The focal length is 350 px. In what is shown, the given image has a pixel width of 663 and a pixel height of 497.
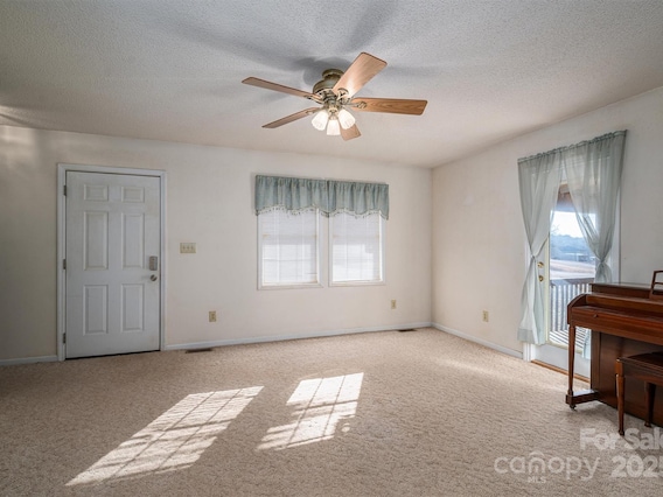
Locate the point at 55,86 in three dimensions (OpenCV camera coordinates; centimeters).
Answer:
(-215, -126, 269)

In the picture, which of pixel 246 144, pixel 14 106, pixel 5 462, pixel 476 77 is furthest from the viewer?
pixel 246 144

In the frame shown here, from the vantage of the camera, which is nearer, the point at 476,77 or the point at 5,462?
the point at 5,462

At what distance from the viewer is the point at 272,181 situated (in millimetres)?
4490

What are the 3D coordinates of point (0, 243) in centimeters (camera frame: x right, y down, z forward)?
(-340, -5, 354)

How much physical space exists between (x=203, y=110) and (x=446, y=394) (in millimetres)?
3248

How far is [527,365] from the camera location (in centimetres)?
364

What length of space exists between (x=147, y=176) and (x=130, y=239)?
759 mm

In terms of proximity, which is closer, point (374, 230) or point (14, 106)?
point (14, 106)

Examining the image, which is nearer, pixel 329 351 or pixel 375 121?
pixel 375 121

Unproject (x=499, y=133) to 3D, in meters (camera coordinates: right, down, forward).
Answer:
(1.80, -1.24, 3.79)

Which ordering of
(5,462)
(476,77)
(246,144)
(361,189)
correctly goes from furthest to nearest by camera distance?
(361,189) → (246,144) → (476,77) → (5,462)

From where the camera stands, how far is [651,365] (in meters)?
2.15

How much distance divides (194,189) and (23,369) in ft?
8.20

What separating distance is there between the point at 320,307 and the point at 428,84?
3.06 meters

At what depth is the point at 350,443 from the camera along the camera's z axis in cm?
216

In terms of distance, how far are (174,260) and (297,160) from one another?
2.00 metres

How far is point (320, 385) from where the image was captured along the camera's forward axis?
308 centimetres

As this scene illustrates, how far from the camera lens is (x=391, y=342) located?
446cm

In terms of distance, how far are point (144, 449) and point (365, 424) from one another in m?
1.40

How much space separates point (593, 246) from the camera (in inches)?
121

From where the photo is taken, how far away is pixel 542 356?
3.72 metres

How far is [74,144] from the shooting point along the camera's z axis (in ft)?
12.4
